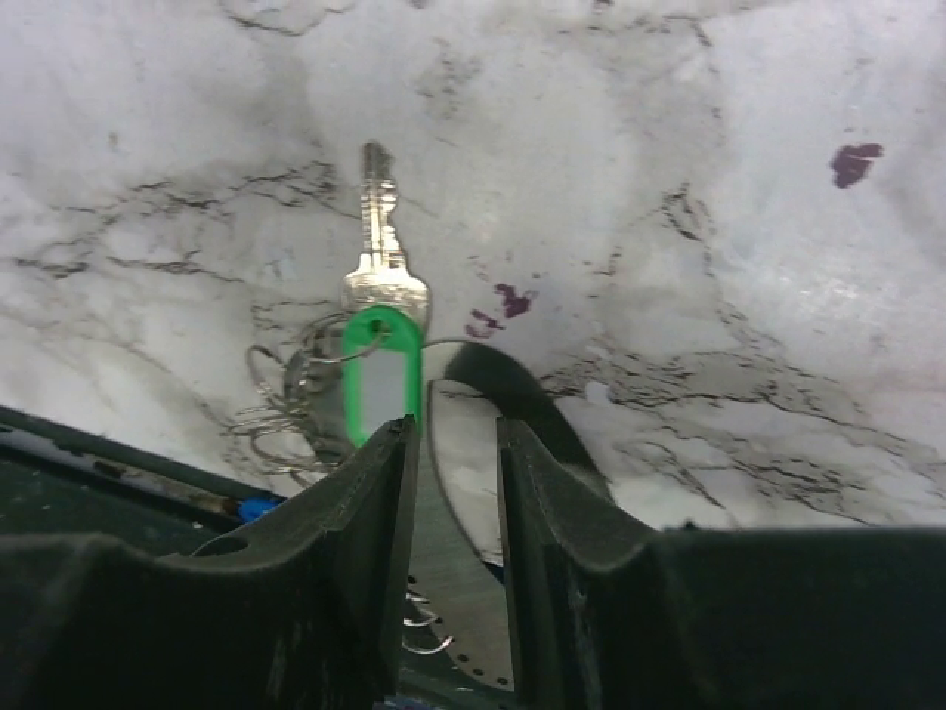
Is my hand over to the left of the small dark stain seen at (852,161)? -> Yes.
To place the green-tagged key at the small dark stain, would a person move it down or up in the picture? -> Up.
The small dark stain: which way does the green-tagged key have to move to get there, right or left? -> Right.
Will moving the gripper forward by 0.01 m overshoot the green-tagged key at the fingertips? -> No.
